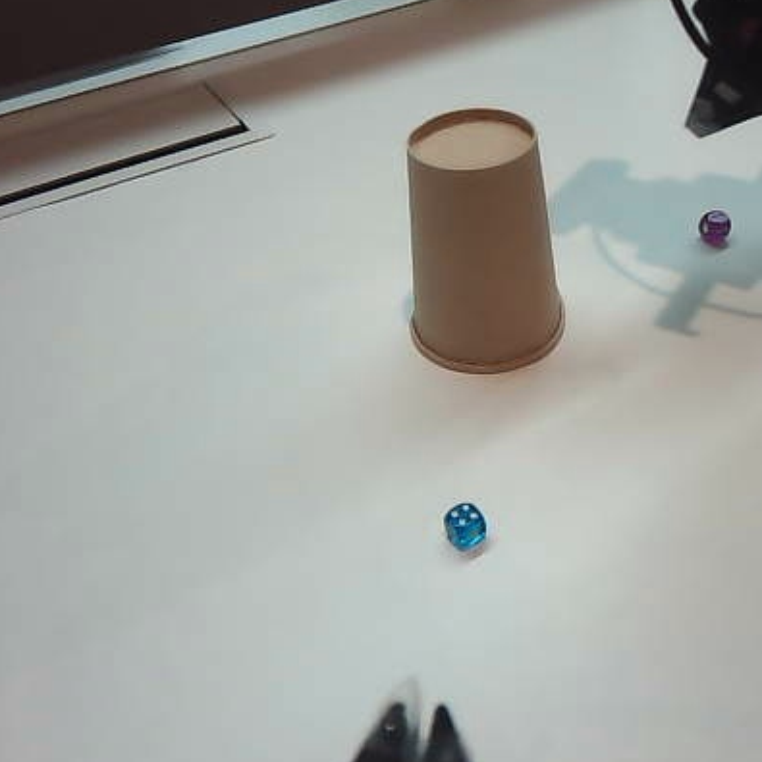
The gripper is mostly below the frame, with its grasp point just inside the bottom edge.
Along the tool axis, the blue die at pixel x=463, y=527 sits beyond the tool tip by 0.183 m.
Projected onto the approach axis, the distance from the fingertips to the cup at pixel x=485, y=240 comes to 0.270 m.
